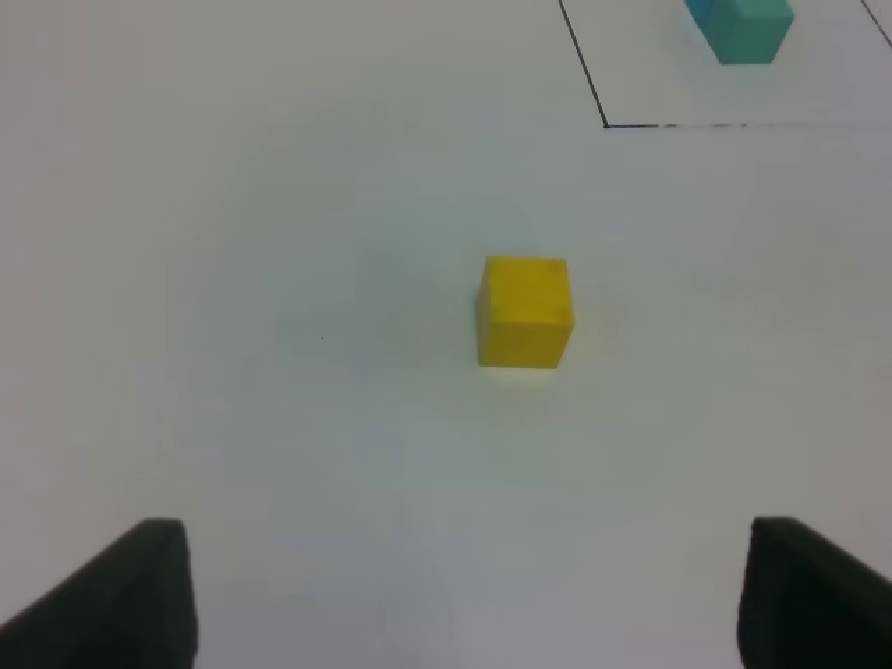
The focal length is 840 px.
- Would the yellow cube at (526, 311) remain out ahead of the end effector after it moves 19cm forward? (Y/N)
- Y.
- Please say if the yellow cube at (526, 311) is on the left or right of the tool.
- Right.
